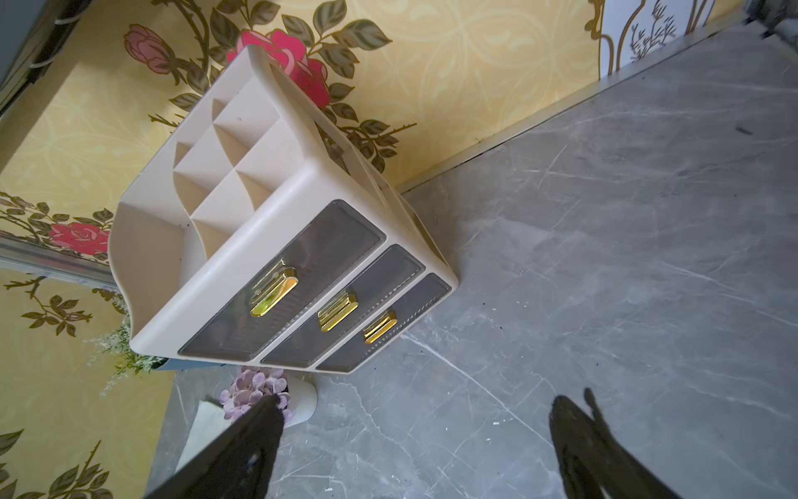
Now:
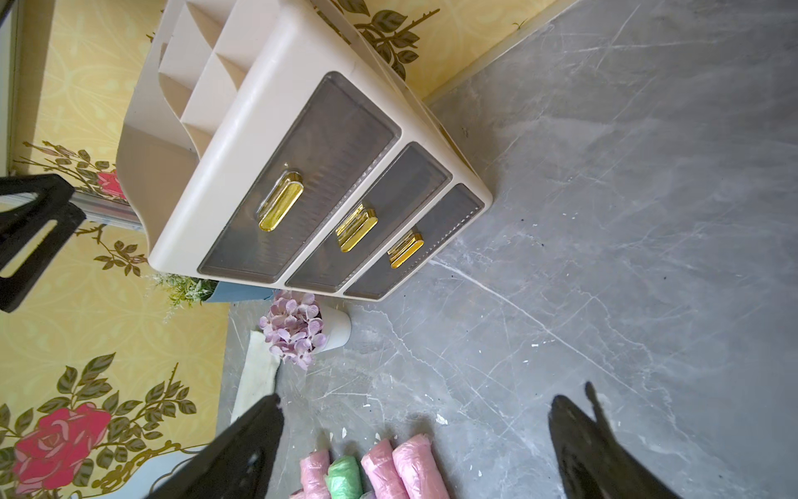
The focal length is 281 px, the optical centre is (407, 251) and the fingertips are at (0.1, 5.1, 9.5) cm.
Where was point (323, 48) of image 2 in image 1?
[334, 184]
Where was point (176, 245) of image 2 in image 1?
[165, 328]
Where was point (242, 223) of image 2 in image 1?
[234, 309]
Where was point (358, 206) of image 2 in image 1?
[341, 292]
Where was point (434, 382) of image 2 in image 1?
[402, 461]
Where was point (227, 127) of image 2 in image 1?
[241, 233]
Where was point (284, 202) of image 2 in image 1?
[277, 293]
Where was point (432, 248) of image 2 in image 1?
[403, 325]
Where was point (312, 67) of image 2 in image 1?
[321, 197]
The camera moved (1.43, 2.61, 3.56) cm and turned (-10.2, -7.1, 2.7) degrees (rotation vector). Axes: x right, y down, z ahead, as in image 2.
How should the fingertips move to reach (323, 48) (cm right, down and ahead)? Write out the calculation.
Same point in image 1: (334, 184)
Lens distortion: small, but non-square pixels can throw off triangulation
Depth: about 14.9 cm
Right of the camera: about -4.5 cm
Down from the camera: about -10.1 cm
Offset = (right, down, depth) - fingertips = (-4.5, -10.1, 14.9) - (0.1, 5.1, 9.5) = (-4.6, -15.2, 5.4) cm
Between the fingers? no
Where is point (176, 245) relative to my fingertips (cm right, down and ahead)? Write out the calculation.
Same point in image 1: (165, 328)
Lens distortion: small
Without the rotation = (165, 328) rotated by (10.2, 7.1, -2.7) degrees = (229, 281)
Shift in x = 229 - 176 = 53 px
Pixels from centre = 229 - 407 = -178 px
Depth = (focal length * move right - pixels from centre * move ahead) / shift = (281 * 1.43 - (-178) * 3.56) / 53 = (401.83 - (-633.68)) / 53 = 1035.51 / 53 = 19.5 cm
Right of the camera = (x - centre x) * depth / focal length = (176 - 407) * 19.5 / 281 = -16.0 cm
Down from the camera = (y - centre y) * depth / focal length = (245 - 251) * 19.5 / 281 = -0.4 cm
Offset = (right, down, depth) - fingertips = (-16.0, -0.4, 19.5) - (0.1, 5.1, 9.5) = (-16.1, -5.5, 10.0) cm
Between the fingers? no
